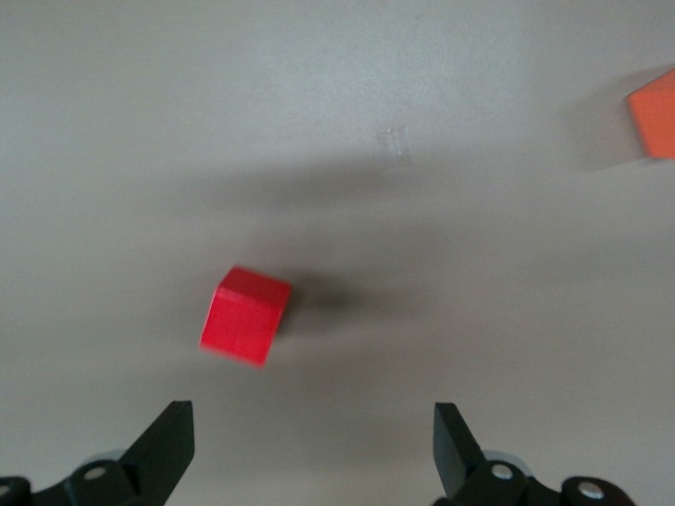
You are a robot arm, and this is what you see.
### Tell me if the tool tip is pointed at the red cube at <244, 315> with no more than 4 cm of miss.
no

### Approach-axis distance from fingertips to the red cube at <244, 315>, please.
12.6 cm

